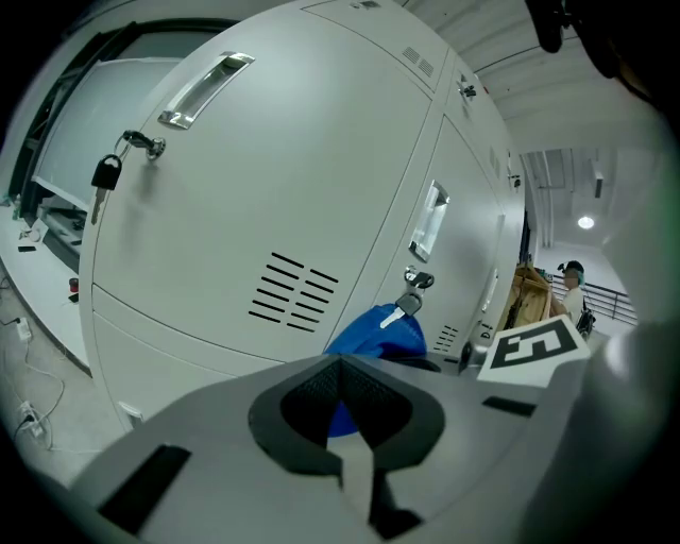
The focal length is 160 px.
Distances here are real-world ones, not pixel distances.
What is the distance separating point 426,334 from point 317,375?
0.711 feet

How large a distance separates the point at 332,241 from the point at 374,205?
0.059 metres

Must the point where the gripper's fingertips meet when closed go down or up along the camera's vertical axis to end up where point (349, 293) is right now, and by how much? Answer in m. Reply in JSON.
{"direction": "up", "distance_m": 0.033}

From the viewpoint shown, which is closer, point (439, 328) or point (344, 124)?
point (344, 124)

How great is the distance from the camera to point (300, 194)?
12.6cm

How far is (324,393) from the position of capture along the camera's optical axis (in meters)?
0.083

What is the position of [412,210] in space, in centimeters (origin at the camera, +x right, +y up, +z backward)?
(8.7, 7.4, -17.2)

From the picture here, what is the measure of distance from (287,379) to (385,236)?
0.498 feet

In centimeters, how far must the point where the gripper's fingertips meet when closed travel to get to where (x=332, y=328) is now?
5.4

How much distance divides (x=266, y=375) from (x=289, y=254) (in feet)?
0.302

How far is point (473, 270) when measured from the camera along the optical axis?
9.97 inches

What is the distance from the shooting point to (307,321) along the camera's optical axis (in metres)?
0.150

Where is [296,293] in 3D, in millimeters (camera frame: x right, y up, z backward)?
(-37, -18, -141)

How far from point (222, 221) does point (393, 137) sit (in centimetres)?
19.6

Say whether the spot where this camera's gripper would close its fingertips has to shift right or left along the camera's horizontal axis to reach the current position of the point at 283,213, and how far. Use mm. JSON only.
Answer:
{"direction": "left", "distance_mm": 54}

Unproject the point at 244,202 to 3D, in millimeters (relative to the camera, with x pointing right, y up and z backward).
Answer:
(-74, 56, -111)

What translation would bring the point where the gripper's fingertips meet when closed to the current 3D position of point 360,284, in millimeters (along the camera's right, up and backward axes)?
(15, 42, -54)

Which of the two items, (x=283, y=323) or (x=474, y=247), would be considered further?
(x=474, y=247)

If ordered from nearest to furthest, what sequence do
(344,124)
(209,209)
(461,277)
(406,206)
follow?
(209,209) → (344,124) → (406,206) → (461,277)

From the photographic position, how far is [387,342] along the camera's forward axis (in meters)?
0.153

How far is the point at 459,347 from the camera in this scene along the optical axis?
295mm

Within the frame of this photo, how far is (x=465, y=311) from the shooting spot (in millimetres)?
271

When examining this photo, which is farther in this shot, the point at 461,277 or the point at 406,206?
the point at 461,277

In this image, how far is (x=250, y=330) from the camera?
0.428ft

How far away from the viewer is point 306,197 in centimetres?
12.8

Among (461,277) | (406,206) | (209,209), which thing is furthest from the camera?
(461,277)

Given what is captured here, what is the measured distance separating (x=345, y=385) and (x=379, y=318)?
82 mm
